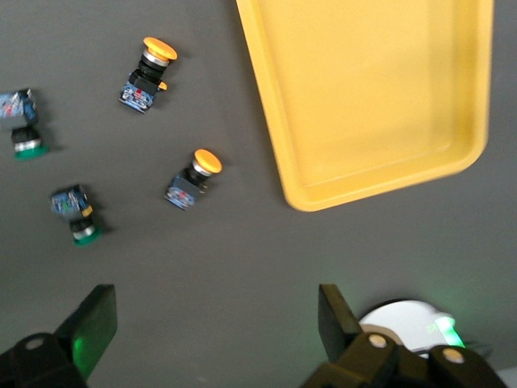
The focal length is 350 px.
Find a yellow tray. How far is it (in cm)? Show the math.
Pixel: (375, 74)
Endpoints: (258, 85), (489, 85)
Apparent size = 489 − 258 = 231 px
Real size ≈ 27.4 cm
Depth = focal length × real size / apparent size = 350 × 27.4 / 231 = 41.5 cm
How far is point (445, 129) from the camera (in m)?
0.453
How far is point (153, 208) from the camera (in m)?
0.481
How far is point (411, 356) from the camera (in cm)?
10.5
